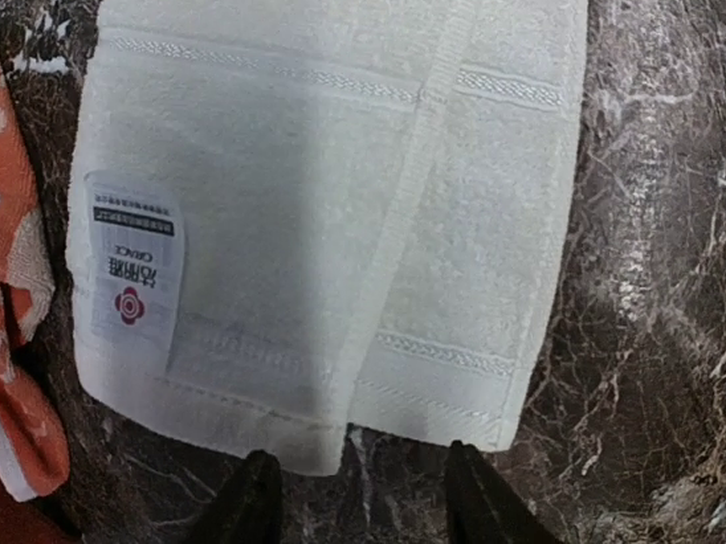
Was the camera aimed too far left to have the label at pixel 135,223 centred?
No.
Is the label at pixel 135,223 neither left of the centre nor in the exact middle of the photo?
No.
